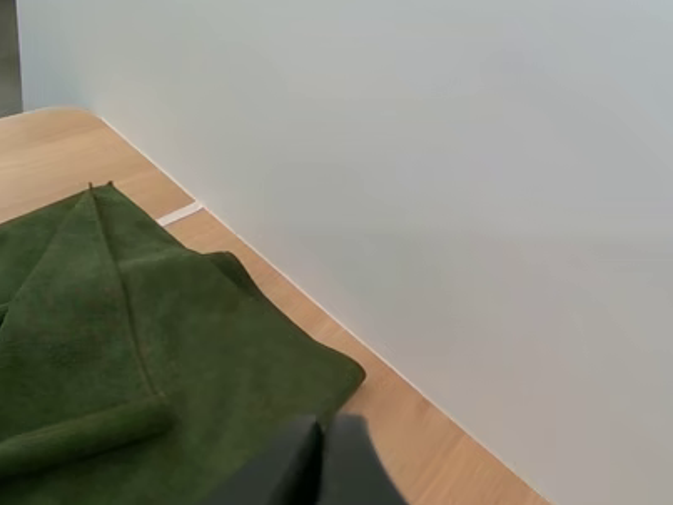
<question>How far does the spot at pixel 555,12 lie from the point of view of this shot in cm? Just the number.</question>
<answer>41.9</answer>
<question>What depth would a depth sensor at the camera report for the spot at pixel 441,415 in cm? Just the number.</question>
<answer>63.4</answer>
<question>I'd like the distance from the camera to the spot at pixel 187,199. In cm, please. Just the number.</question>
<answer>75.0</answer>
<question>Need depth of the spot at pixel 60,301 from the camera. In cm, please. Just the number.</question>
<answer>59.1</answer>
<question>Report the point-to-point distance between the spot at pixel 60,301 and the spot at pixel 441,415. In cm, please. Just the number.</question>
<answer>36.7</answer>
